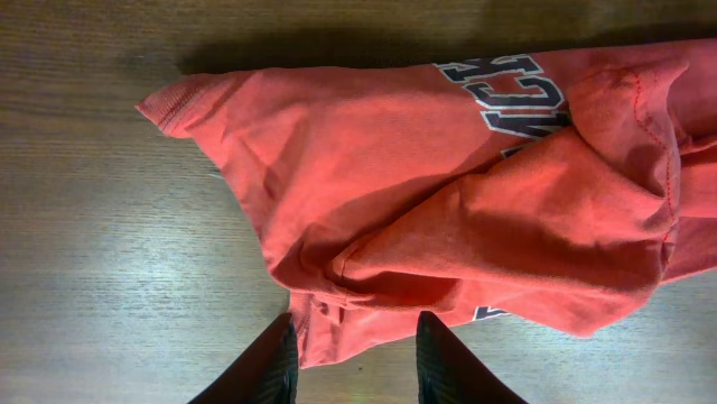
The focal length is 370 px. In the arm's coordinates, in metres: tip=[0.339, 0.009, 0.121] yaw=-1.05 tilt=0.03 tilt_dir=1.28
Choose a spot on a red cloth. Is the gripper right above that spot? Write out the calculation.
Red cloth: pixel (409, 223)
Where the gripper would land: (361, 188)
Gap right in the picture ≈ 0.024 m
Gap up in the picture ≈ -0.014 m
Picture right, in the arm's axes = (cos(yaw), sin(yaw)) = (cos(-1.05), sin(-1.05)) = (0.498, -0.867)
Picture up, in the arm's axes = (-sin(yaw), cos(yaw)) = (0.867, 0.498)
Move = gap right × picture right + gap up × picture up = 0.024 × (0.498, -0.867) + (-0.014) × (0.867, 0.498) = (0.000, -0.028) m
Goal = tip + move = (0.339, 0.009) + (0.000, -0.028) = (0.339, -0.019) m
Length of the move = √(0.000² + (-0.028)²) = 0.028 m
Lined up (within 0.02 m)? 0.028 ≥ 0.02, so no
